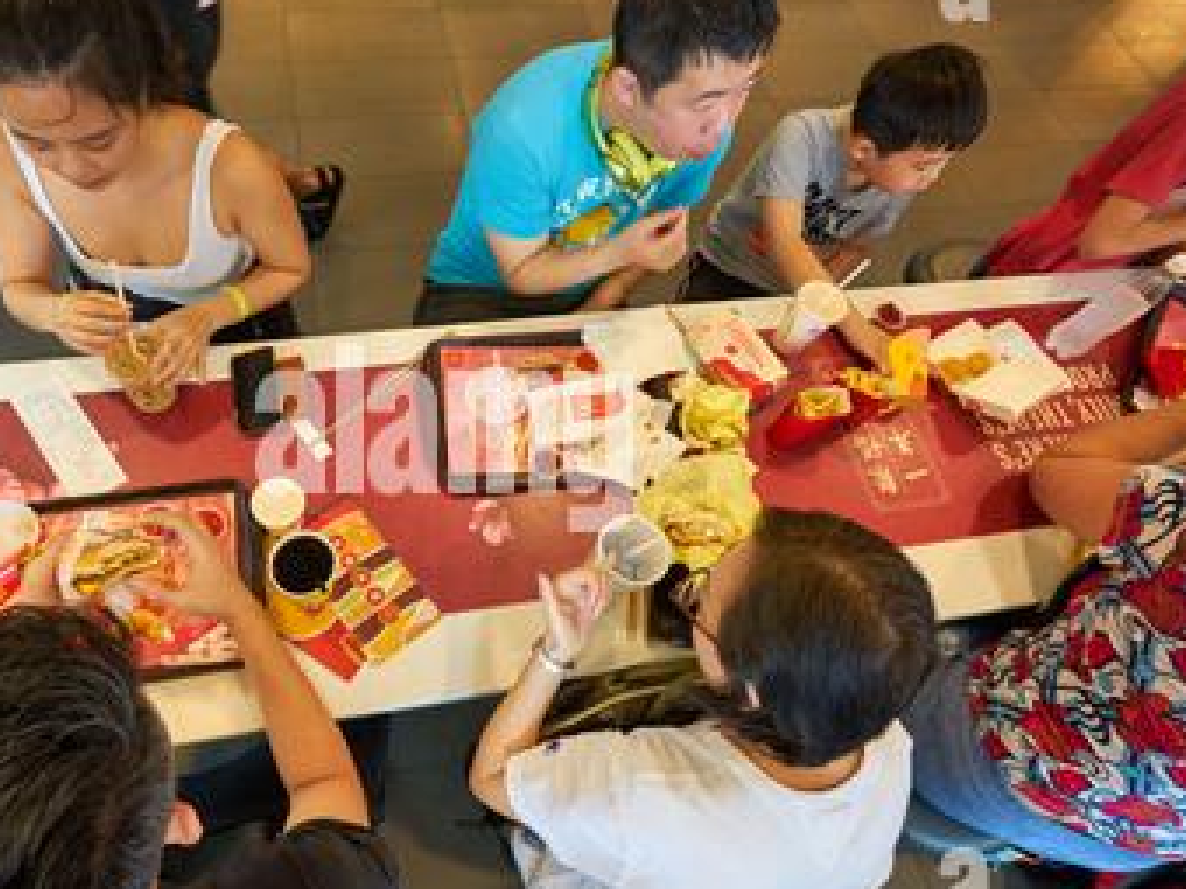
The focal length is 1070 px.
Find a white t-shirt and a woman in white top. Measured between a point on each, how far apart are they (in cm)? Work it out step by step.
White t-shirt: at (697, 841), depth ≈ 122.0 cm
Woman in white top: at (732, 757), depth ≈ 126.5 cm
Offset across the image ≈ 9.9 cm
Depth offset = 126.5 - 122.0 = 4.5 cm
Total distance = √(offset across the image² + depth offset²) = √(9.9² + 4.5²) = 10.9 cm
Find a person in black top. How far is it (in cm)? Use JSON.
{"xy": [85, 813], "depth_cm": 90.4}
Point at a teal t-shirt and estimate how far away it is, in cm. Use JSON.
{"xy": [547, 173], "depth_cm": 173.9}
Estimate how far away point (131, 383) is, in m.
1.561
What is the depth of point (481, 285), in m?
2.120
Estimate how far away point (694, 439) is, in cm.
162.6
